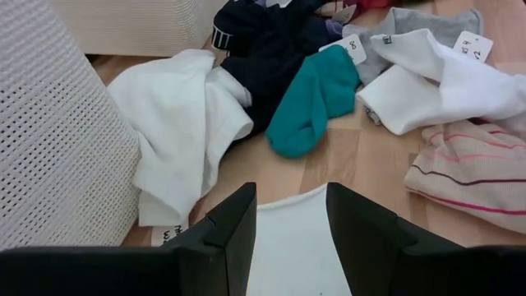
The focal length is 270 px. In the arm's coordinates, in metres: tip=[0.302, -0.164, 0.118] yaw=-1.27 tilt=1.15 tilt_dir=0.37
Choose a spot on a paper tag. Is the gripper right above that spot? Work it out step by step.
Paper tag: pixel (473, 45)
Where the gripper would land: (303, 287)
Error right in the image ≈ 0.217 m
Error up in the image ≈ 0.230 m
Image right, in the arm's axes = (cos(yaw), sin(yaw)) = (cos(-1.27), sin(-1.27)) = (0.296, -0.955)
Image up, in the arm's axes = (-sin(yaw), cos(yaw)) = (0.955, 0.296)
Move = error right × image right + error up × image up = 0.217 × (0.296, -0.955) + 0.230 × (0.955, 0.296) = (0.284, -0.139) m
Target = tip + move = (0.302, -0.164) + (0.284, -0.139) = (0.586, -0.303) m
Length of the move = √(0.284² + (-0.139)²) = 0.316 m
Lined up (within 0.02 m)? 0.316 ≥ 0.02, so no
